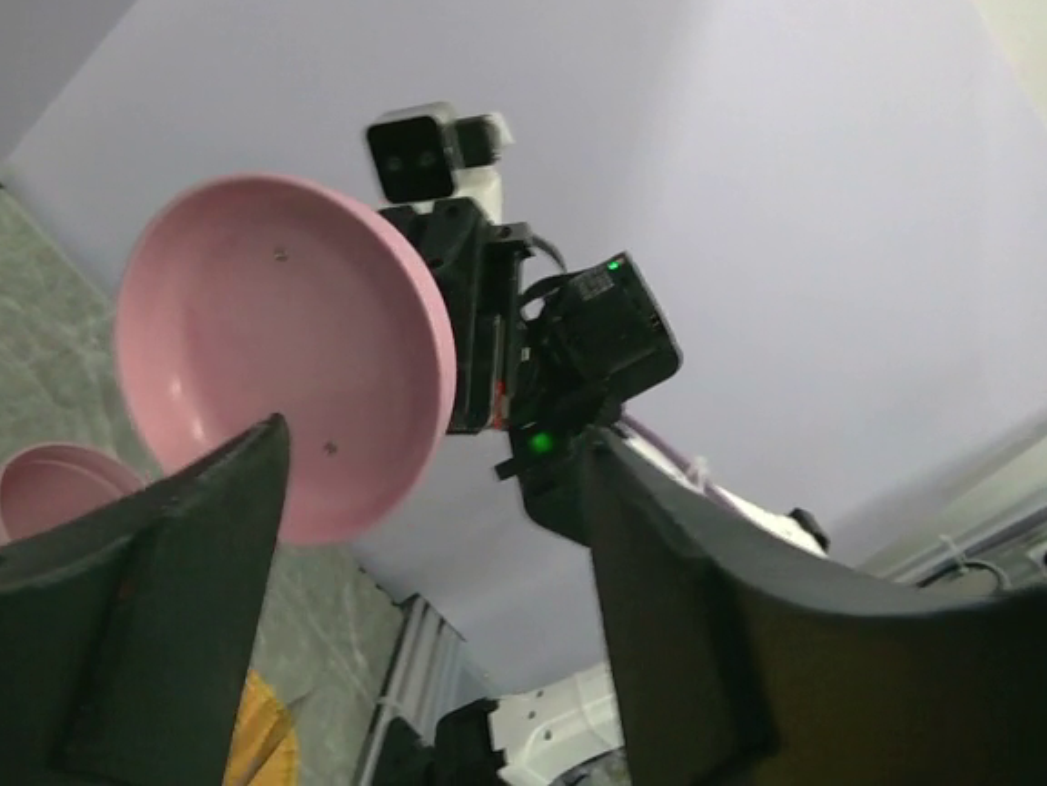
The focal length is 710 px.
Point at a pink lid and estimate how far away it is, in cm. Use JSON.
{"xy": [273, 295], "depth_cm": 22.2}
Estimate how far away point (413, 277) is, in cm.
19.5
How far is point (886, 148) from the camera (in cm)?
70.8
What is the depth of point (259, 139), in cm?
76.7
